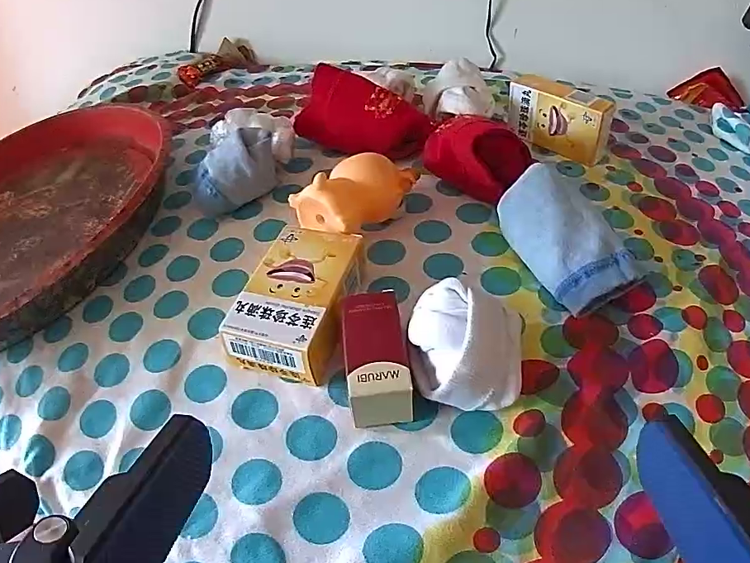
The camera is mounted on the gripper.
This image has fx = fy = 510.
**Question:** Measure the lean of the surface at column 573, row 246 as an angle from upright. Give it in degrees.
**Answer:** 70

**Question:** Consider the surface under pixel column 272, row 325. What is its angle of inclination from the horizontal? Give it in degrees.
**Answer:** 2

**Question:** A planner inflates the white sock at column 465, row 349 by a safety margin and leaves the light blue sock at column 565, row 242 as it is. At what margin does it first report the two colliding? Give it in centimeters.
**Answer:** 4

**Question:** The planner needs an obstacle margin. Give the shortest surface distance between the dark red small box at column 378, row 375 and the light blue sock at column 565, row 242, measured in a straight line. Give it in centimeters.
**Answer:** 9

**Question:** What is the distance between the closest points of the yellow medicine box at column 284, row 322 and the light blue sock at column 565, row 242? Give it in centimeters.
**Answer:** 9

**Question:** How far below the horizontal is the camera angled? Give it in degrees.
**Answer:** 45

